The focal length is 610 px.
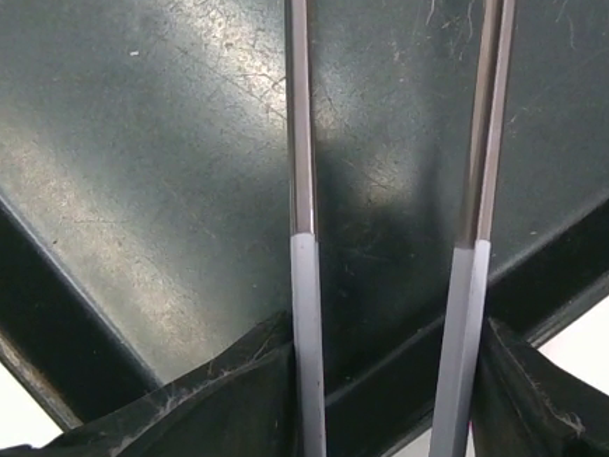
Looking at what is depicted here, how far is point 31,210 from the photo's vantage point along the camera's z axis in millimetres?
175

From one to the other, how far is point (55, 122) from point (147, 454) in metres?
0.13

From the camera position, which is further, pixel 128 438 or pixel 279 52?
pixel 279 52

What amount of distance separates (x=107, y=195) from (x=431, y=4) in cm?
10.4

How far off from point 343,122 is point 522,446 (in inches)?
4.29

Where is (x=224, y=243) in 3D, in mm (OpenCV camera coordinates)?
(-22, 4, 175)

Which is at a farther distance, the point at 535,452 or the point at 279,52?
the point at 279,52

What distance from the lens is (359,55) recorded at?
16.9 centimetres

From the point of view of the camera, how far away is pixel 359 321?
6.93 inches

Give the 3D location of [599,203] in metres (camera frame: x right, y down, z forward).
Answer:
(0.089, -0.008, 0.171)

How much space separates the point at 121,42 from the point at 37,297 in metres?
0.07

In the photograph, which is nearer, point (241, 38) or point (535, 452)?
point (535, 452)

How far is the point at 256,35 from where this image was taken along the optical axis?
0.17 meters

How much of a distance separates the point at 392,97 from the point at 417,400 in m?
0.09

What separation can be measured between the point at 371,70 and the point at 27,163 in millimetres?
96

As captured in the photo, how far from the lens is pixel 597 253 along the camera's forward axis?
0.531 feet

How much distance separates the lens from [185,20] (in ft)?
0.56

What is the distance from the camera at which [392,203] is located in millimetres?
173

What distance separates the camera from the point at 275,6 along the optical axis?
0.17 meters

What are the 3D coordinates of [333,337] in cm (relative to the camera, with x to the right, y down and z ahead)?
(0.9, 3.2, 17.6)

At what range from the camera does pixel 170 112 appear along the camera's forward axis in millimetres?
172
